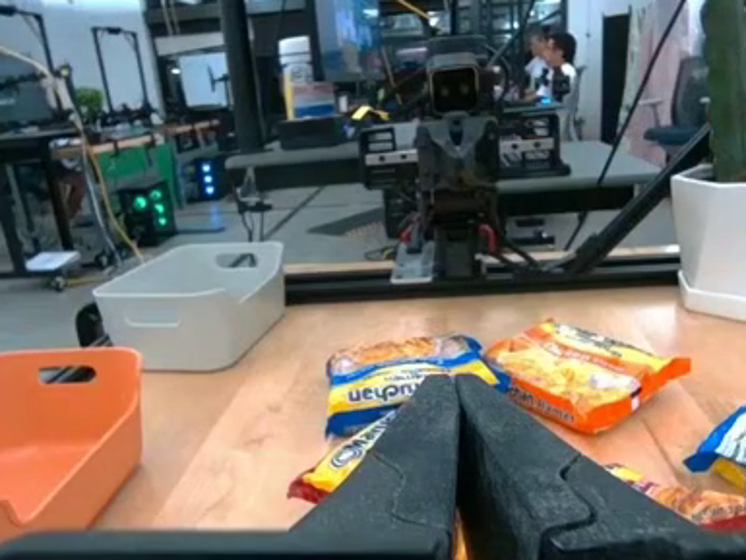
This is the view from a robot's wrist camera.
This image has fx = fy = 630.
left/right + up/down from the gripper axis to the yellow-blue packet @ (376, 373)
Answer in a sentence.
Shift 1.2 inches left and 6.5 inches down.
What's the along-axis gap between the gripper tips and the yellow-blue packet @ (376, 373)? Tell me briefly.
Something like 13.9 inches.
